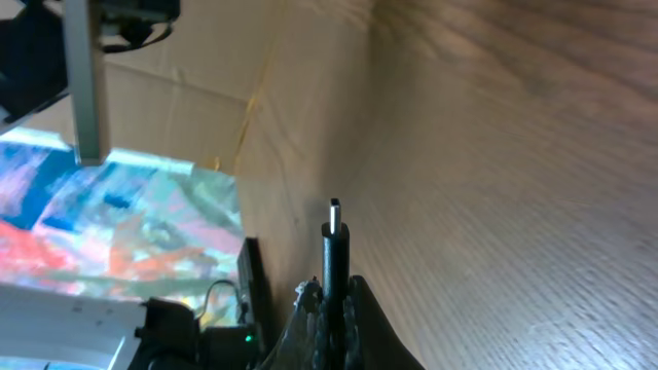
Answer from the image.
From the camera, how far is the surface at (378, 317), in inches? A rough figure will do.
I'd say 3 inches.
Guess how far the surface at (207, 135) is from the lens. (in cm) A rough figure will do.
Depth: 85 centimetres.
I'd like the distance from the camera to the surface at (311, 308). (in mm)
It's about 76 millimetres away.
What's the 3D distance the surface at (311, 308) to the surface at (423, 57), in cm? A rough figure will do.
Around 25 centimetres.
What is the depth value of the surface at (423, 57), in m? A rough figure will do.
I'd say 0.27 metres.
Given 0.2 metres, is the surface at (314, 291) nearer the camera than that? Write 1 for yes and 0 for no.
1
